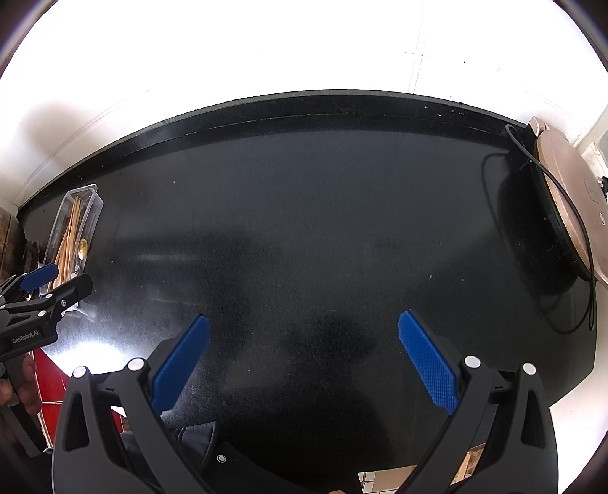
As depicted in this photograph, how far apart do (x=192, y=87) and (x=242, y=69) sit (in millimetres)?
93

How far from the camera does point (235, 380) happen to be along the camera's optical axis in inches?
8.66

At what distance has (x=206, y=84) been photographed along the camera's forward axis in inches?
11.35

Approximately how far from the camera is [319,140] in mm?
320

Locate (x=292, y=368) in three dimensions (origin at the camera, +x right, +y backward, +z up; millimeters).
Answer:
(-12, -221, -126)

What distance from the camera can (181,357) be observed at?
7.8 centimetres

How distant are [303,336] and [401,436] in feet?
0.554

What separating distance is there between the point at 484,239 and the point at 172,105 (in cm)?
54.1

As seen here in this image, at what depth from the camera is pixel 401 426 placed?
0.183 m

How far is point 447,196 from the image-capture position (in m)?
0.271

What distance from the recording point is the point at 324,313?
237 mm

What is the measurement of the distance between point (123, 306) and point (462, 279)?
0.464 metres

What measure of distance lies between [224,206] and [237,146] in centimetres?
11.0

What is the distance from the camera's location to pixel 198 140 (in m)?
0.354

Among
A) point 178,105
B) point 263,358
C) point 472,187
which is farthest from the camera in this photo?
point 178,105

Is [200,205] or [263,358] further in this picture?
[200,205]

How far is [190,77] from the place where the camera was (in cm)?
26.8

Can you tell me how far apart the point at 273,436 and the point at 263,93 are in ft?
1.573

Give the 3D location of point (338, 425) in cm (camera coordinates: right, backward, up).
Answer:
(3.7, -19.3, -19.0)

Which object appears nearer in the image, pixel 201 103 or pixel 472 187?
pixel 472 187

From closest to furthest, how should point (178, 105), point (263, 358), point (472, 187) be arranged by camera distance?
point (263, 358), point (472, 187), point (178, 105)

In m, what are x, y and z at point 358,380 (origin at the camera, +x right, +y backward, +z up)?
(0.057, -0.209, -0.138)
